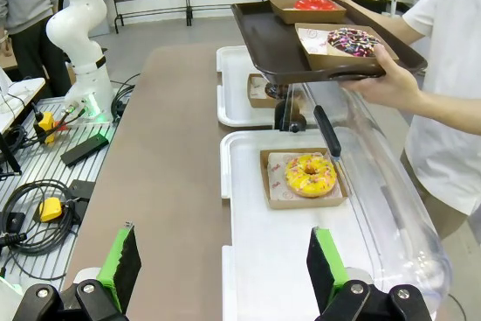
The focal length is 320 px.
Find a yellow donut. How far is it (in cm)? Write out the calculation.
Position in the image: (311, 176)
Edges: (285, 176), (336, 176)
Size in pixels = 336 - 285 = 51 px
Actual size: about 9.2 cm
Depth = focal length * actual size / size in pixels = 320 * 9.2 / 51 = 57.7 cm
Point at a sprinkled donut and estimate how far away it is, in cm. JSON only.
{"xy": [353, 42], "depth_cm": 45.5}
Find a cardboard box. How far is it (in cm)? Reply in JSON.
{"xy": [321, 59], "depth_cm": 44.2}
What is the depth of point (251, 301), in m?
0.399
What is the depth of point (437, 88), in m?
0.527
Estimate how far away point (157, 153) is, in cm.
67.1
